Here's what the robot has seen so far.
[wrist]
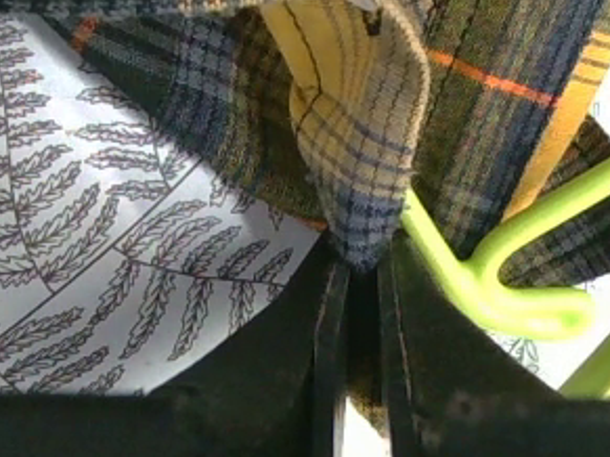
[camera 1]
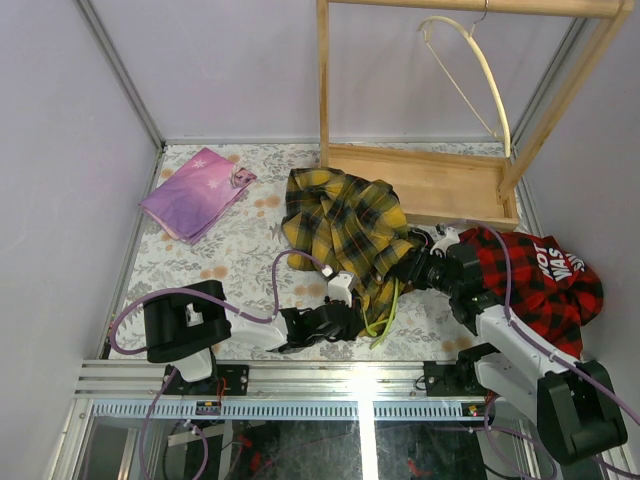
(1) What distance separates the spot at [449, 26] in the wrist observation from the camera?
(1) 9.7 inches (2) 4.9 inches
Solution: 2
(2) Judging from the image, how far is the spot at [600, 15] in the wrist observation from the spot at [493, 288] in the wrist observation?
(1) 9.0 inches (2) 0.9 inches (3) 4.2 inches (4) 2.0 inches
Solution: 4
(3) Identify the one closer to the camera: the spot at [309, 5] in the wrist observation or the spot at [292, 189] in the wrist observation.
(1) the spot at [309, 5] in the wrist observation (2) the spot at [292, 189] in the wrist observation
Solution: 1
